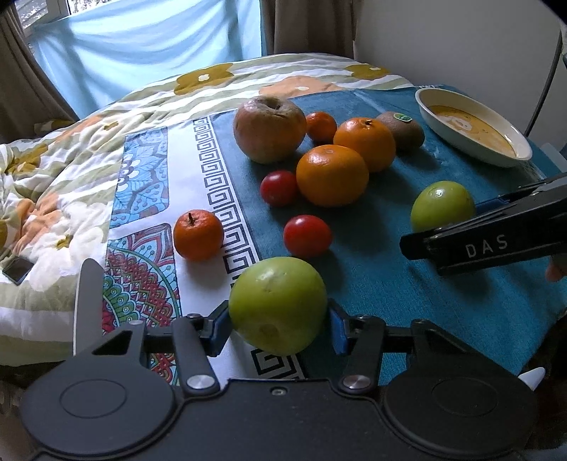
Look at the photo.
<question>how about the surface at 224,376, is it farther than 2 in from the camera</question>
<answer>Yep</answer>
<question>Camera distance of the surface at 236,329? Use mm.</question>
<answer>128 mm</answer>
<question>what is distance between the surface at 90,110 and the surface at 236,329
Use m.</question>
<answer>1.693 m</answer>
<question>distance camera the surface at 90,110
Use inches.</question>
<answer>43.7 in</answer>
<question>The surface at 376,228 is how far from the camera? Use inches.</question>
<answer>8.0 in</answer>
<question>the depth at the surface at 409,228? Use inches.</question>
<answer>7.9 in</answer>
